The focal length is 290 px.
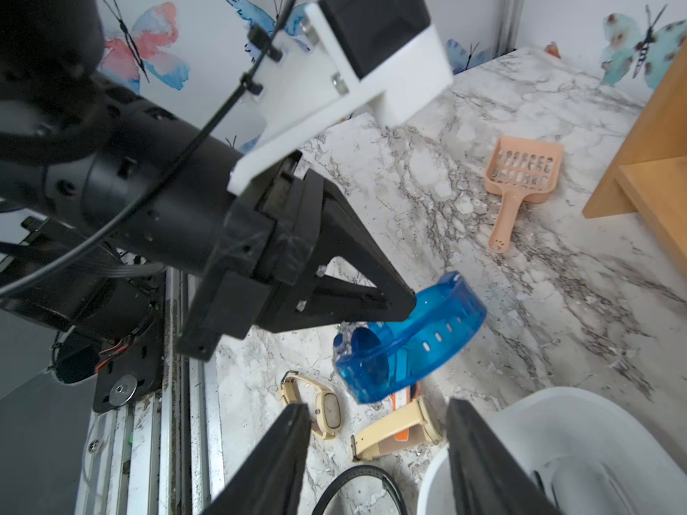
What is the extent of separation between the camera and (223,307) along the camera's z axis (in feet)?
0.333

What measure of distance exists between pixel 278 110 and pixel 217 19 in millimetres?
489

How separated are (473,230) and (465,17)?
441mm

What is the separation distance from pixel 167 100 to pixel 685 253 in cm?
68.8

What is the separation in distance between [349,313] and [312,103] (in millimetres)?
86

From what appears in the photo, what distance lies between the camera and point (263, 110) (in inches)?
4.15

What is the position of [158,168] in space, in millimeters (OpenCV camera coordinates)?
(-62, -28, 104)

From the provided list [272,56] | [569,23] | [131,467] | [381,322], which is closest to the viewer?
[272,56]

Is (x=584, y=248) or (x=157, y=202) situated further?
(x=584, y=248)

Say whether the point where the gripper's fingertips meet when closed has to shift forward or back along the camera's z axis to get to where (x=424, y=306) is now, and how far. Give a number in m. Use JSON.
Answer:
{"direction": "forward", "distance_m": 0.047}

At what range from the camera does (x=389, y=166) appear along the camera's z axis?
18.04 inches

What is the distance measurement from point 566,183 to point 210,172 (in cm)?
43.7

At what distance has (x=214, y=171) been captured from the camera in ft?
0.363

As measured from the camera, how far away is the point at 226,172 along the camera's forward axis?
11.3 cm

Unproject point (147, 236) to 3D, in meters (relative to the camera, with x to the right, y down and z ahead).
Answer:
(-0.067, -0.007, 0.106)

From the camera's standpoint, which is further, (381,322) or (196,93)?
(196,93)

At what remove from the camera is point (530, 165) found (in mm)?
378

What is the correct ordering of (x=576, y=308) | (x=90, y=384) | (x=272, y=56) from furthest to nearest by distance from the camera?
(x=90, y=384), (x=576, y=308), (x=272, y=56)

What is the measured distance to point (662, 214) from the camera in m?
0.230

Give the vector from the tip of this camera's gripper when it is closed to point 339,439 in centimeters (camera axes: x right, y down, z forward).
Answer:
(-1.2, 11.0, 17.8)

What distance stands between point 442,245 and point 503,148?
181mm

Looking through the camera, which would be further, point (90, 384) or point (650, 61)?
point (650, 61)

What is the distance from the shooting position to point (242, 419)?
0.307 metres

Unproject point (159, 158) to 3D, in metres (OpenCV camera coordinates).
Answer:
(-0.062, -0.032, 0.105)

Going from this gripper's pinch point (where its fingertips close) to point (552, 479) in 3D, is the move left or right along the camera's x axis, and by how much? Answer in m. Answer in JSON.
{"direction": "right", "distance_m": 0.155}

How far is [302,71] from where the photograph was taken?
0.098 metres

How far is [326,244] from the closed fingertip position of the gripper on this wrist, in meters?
0.062
